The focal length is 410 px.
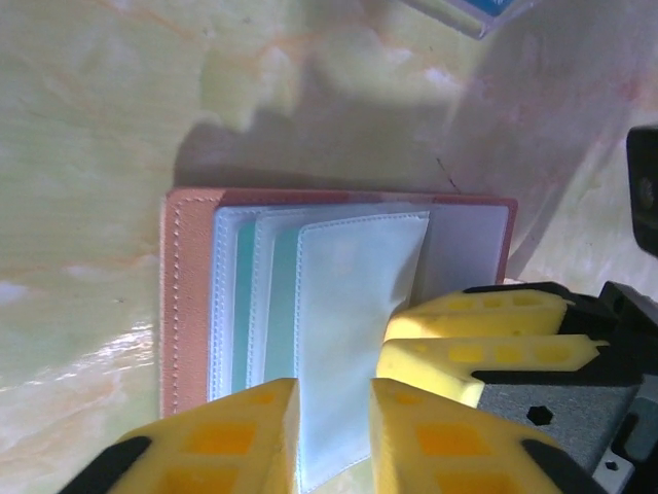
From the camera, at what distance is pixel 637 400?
107 mm

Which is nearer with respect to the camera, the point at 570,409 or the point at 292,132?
the point at 570,409

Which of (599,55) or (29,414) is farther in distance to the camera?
(599,55)

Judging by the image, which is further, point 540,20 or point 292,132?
point 540,20

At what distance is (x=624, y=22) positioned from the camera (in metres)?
0.22

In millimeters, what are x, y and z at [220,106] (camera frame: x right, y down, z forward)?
(-29, -38, 108)

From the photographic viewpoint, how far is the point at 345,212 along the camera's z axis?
0.13 m

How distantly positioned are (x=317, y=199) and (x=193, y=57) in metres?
0.05

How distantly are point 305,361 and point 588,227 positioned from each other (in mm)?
219

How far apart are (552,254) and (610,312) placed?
0.10m

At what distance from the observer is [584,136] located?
22.3 cm

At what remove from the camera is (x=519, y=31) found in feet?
0.56

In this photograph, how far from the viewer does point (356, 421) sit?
15.4 centimetres

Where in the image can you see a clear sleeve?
[350,309]

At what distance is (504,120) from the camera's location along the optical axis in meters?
0.18

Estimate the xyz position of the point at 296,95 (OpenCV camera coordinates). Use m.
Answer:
(-0.010, -0.045, 0.120)

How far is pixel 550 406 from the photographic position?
102 mm

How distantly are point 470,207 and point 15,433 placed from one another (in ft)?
0.54
